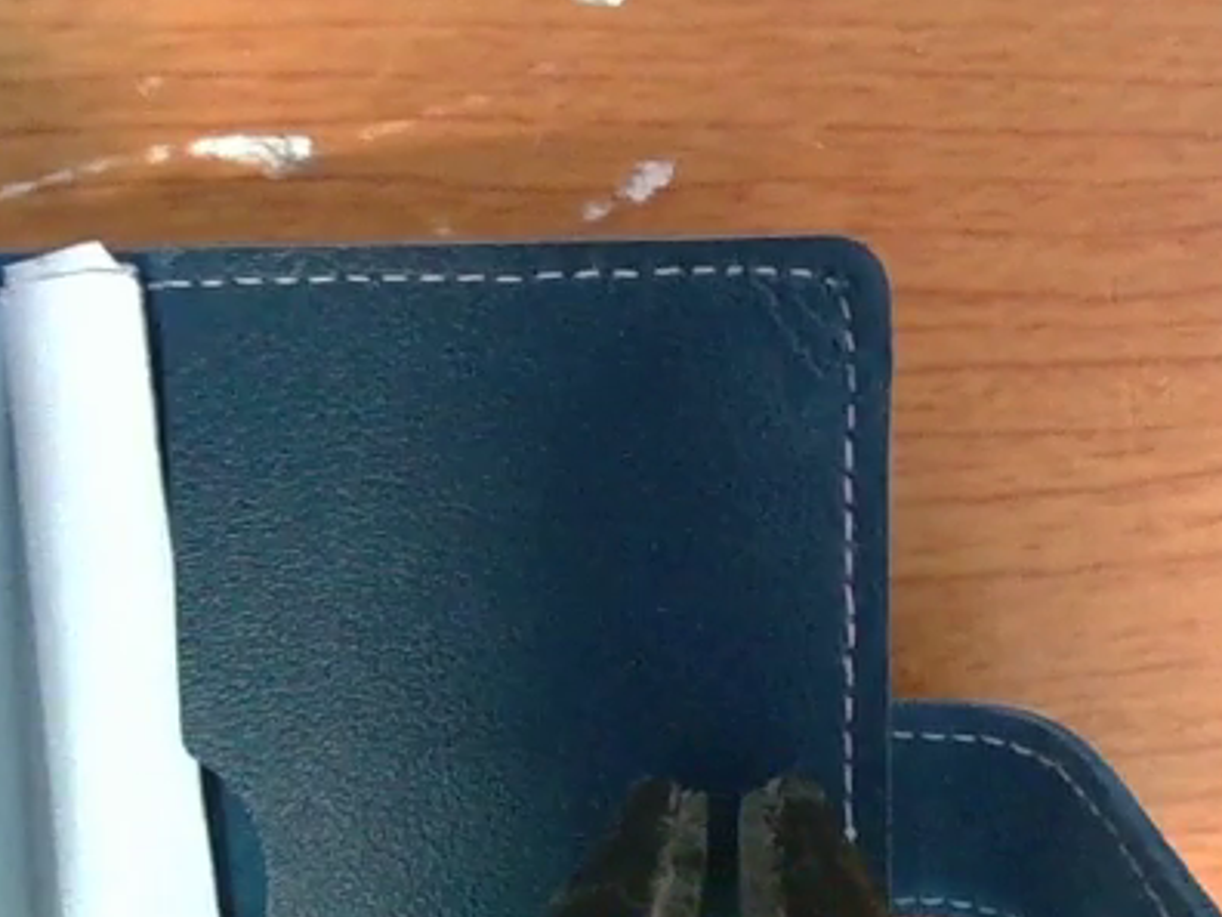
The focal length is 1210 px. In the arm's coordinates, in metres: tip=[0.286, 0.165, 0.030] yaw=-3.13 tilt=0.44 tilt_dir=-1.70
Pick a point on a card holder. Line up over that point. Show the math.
Card holder: pixel (529, 517)
Going straight down, the gripper lands at: (736, 831)
Error right in the picture ≈ -0.016 m
Error up in the picture ≈ 0.025 m
Picture right, in the arm's axes = (cos(yaw), sin(yaw)) = (cos(-3.13), sin(-3.13)) = (-1.000, -0.012)
Picture up, in the arm's axes = (-sin(yaw), cos(yaw)) = (0.012, -1.000)
Move = error right × picture right + error up × picture up = -0.016 × (-1.000, -0.012) + 0.025 × (0.012, -1.000) = (0.016, -0.025) m
New position = tip + move = (0.286, 0.165) + (0.016, -0.025) = (0.302, 0.140) m
Distance to move = √(0.016² + (-0.025)²) = 0.030 m
Already lined up (within 0.02 m)? 0.030 ≥ 0.02, so no
